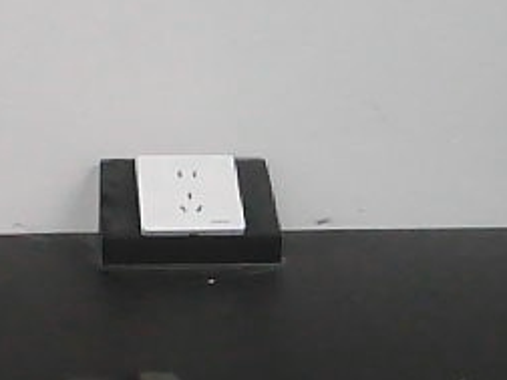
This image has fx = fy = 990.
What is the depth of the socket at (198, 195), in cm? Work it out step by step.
Actual size: about 8.4 cm
Edge pixels: (139, 195), (240, 195)
Apparent size = 240 - 139 = 101 px
Distance from the camera = focal length * actual size / apparent size = 990 * 8.4 / 101 = 82.3 cm
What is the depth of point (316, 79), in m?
0.86
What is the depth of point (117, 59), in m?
0.85
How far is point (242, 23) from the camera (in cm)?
84.3
